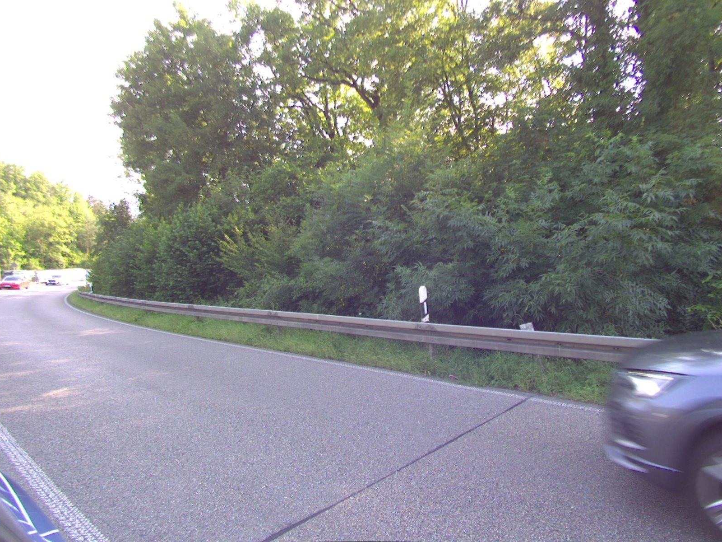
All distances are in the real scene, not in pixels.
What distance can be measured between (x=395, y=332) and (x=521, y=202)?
145 inches

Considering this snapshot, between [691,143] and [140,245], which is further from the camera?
[140,245]

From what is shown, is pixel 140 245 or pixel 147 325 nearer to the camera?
pixel 147 325

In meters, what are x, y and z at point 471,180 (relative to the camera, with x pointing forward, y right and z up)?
(10.09, 2.50, 1.98)

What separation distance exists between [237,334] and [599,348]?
7.60 m

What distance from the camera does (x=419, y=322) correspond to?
8261 millimetres

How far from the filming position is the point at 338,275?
976 cm

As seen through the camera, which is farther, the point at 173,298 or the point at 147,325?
the point at 173,298

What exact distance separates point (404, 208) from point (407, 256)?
2.29m

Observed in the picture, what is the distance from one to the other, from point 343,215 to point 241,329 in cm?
370

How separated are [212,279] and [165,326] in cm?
411

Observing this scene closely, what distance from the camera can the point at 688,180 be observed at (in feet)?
24.5

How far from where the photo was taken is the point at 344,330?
27.0 ft

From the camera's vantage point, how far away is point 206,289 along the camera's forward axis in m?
17.3

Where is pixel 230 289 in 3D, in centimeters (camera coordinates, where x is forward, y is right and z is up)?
(1763, -506, -70)

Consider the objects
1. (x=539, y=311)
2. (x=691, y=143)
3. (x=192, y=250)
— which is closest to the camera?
(x=539, y=311)

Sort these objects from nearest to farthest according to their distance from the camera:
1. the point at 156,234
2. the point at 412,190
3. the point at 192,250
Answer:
the point at 412,190
the point at 192,250
the point at 156,234

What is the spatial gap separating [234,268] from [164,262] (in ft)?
15.0

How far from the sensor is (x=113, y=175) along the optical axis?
149 feet

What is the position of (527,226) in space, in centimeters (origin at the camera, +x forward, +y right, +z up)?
(753, 281, 73)

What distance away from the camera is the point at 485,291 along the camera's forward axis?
779cm

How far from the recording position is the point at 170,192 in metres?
25.0

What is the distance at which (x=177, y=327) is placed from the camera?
1301cm
